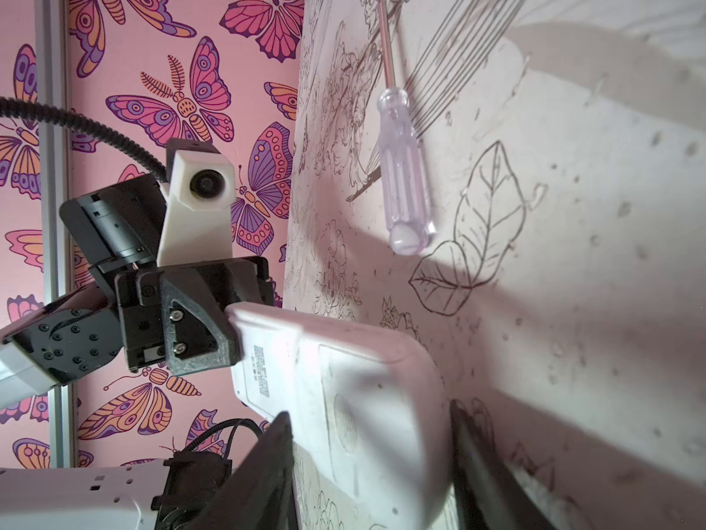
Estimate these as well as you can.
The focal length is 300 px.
The camera's distance to the surface at column 43, row 220 comes out to 0.531 meters.
The camera's distance to the surface at column 31, row 207 comes out to 0.544 meters.
Taking depth into account, the surface at column 31, row 207 and the surface at column 43, row 220 are 0.042 meters apart.
In camera coordinates, the surface at column 67, row 67 has a depth of 0.516 meters.
The range offset of the surface at column 305, row 216 beyond the surface at column 554, row 433 is 0.352 meters.
Taking depth into account, the surface at column 425, row 302 and the surface at column 554, row 433 are 0.062 meters apart.
